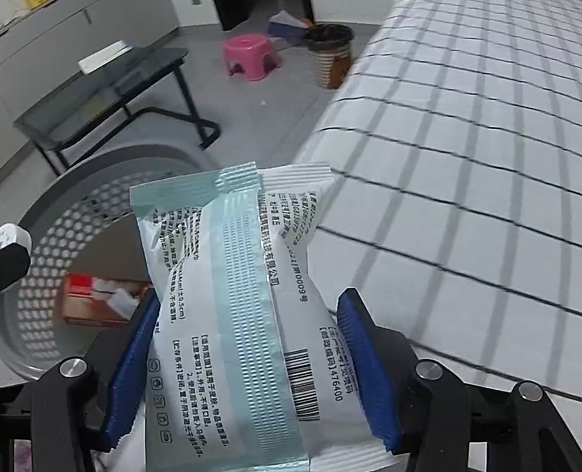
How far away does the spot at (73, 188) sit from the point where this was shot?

35.5 cm

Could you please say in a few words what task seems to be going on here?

Picking up a sealed packet.

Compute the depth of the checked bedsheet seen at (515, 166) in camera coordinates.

21.8 cm

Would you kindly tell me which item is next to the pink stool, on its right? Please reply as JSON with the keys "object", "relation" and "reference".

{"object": "brown bin", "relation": "next to", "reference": "pink stool"}

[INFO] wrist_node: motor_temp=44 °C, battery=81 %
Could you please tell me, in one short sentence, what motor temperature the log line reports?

The log line reports a motor temperature of 44 °C.

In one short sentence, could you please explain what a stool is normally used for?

A stool is normally used for sitting on.

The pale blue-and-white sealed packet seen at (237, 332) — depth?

8.9 cm

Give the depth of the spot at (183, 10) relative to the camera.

249.3 cm

